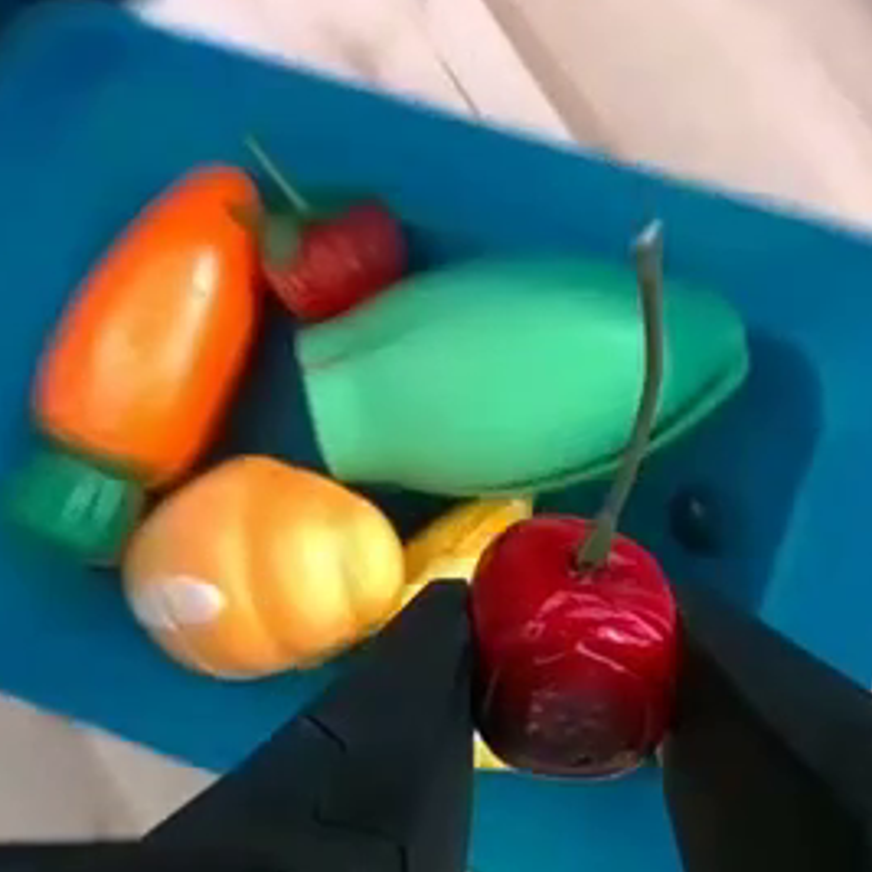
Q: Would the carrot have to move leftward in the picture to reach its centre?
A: No
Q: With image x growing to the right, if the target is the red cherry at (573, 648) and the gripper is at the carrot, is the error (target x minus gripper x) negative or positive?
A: Positive
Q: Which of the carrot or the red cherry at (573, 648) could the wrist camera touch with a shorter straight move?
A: The red cherry
